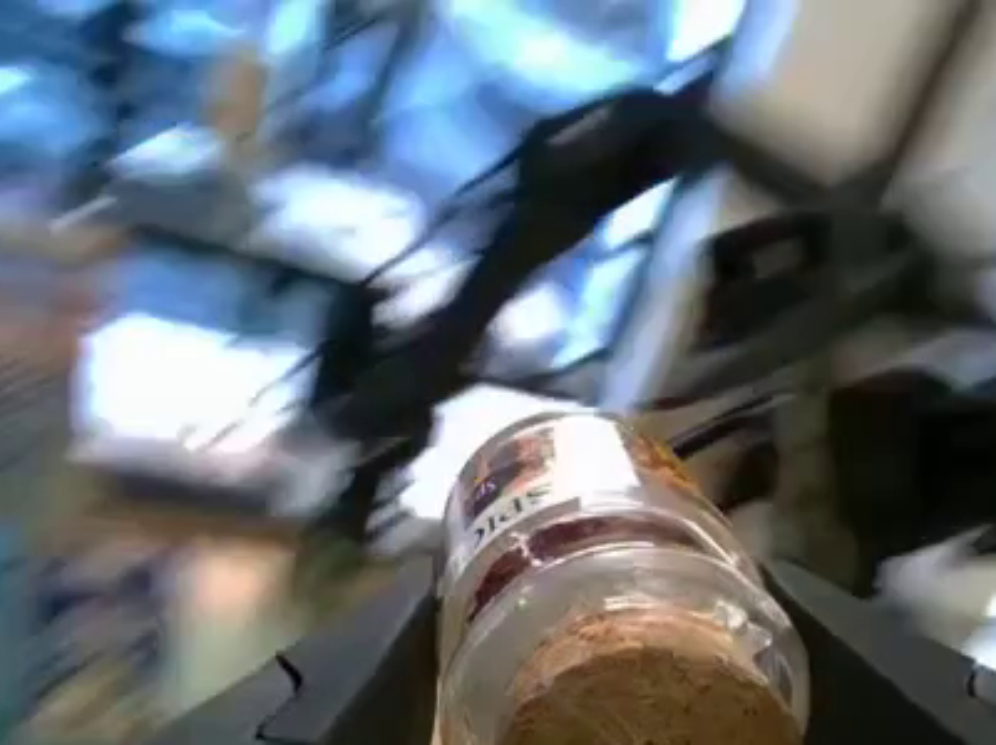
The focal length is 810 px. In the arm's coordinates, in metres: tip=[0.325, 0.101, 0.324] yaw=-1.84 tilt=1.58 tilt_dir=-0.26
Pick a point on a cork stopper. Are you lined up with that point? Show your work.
Cork stopper: pixel (619, 651)
Where the gripper would land if it went straight down: (595, 595)
Error right in the picture ~ -0.005 m, ignoring height (the point only appears right of the landing spot because of the viewpoint)
Error up in the picture ~ -0.031 m
Picture right, in the arm's axes = (cos(yaw), sin(yaw)) = (cos(-1.84), sin(-1.84)) = (-0.266, -0.964)
Picture up, in the arm's axes = (-sin(yaw), cos(yaw)) = (0.964, -0.266)
Move = error right * picture right + error up * picture up = -0.005 * (-0.266, -0.964) + (-0.031) * (0.964, -0.266) = (-0.029, 0.013) m
New position = tip + move = (0.325, 0.101) + (-0.029, 0.013) = (0.296, 0.114) m
Distance to move = sqrt((-0.029)**2 + 0.013**2) = 0.032 m
Lined up (within 0.02 m)? 0.032 >= 0.02, so no
